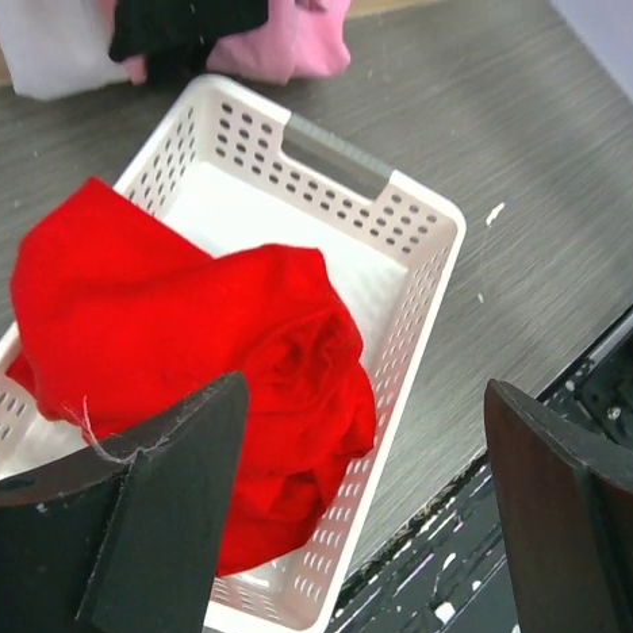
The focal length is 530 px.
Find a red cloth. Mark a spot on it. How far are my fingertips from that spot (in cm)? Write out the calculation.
Where the fingertips would meet: pixel (364, 387), depth ~ 14.9 cm
Red cloth: pixel (133, 318), depth ~ 24.3 cm
Forward = object depth - fingertip depth = 24.3 - 14.9 = 9.4 cm
Right of the fingertips ~ -10.8 cm
Down from the fingertips ~ -2.1 cm
Total distance = sqrt(forward**2 + right**2 + down**2) = sqrt(9.4**2 + (-10.8)**2 + (-2.1)**2) = 14.5 cm
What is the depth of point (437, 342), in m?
0.44
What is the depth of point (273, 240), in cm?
41.2
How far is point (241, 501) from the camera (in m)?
0.30
